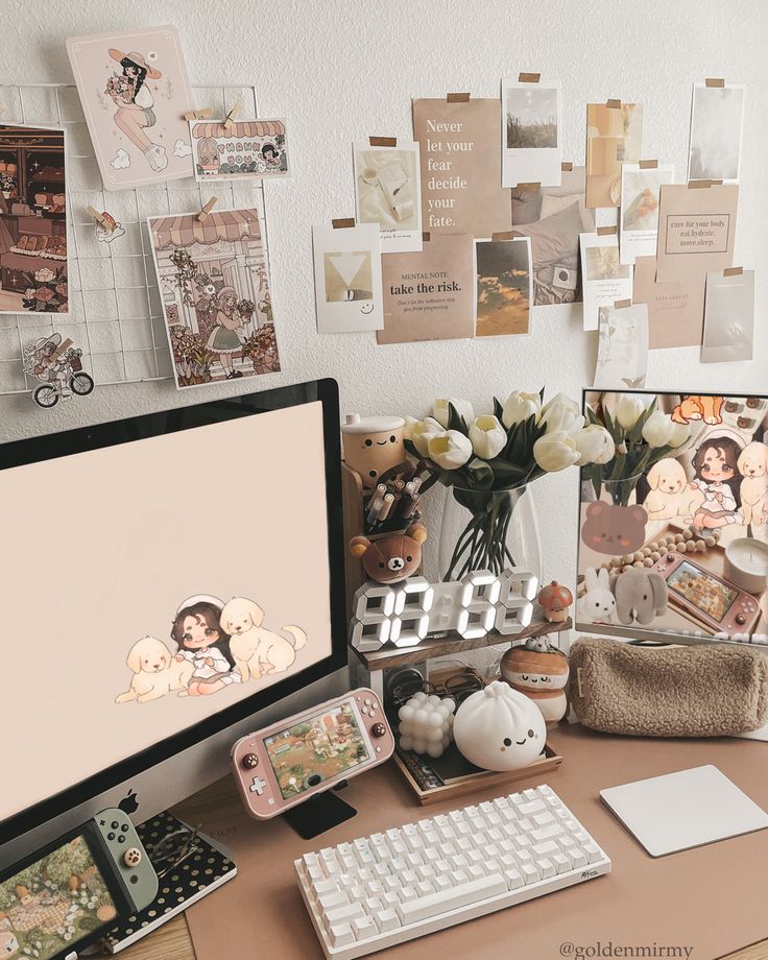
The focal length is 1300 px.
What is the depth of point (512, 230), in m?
1.73
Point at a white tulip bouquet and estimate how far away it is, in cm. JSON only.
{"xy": [500, 461], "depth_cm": 164.2}
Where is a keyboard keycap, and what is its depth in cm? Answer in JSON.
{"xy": [452, 898], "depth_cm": 136.5}
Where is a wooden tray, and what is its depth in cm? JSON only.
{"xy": [477, 778], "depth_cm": 156.2}
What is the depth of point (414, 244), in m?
1.68
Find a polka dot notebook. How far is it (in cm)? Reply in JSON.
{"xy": [173, 881], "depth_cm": 142.5}
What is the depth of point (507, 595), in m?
1.66
